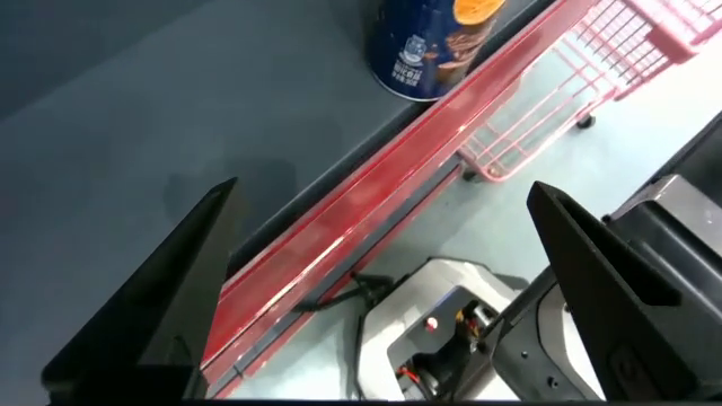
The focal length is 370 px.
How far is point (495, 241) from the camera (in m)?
1.30
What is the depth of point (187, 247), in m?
0.09
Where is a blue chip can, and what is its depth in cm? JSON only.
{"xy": [430, 34], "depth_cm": 18.1}
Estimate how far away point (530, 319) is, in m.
0.36
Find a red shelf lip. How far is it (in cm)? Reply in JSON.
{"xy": [279, 276], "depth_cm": 20.6}
